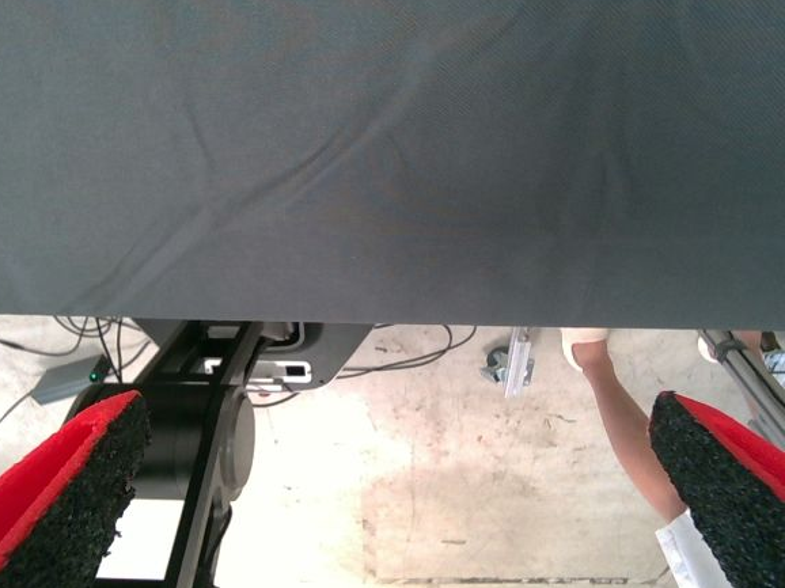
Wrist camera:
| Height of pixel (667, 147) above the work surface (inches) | 0.0 |
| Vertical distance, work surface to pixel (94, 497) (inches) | 6.1 |
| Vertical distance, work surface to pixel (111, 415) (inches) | 5.6 |
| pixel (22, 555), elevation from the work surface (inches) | 6.7 |
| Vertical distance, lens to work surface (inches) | 7.9 |
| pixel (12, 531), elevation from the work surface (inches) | 6.6 |
